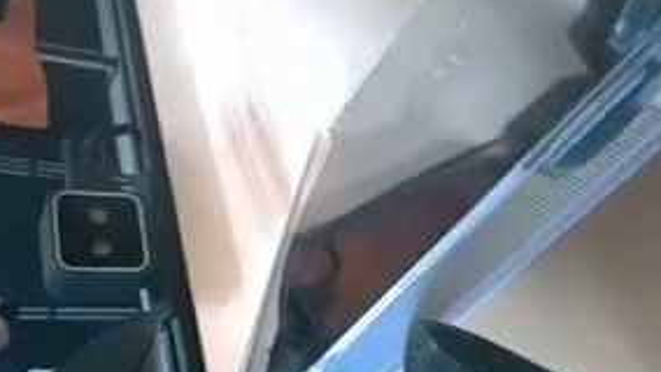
less depth (the point at column 634, row 338 vs the point at column 96, row 205): the point at column 634, row 338
camera depth of the point at column 271, row 247: 11 inches
3D distance between the point at column 205, row 289 and the point at column 361, row 70: 5 inches
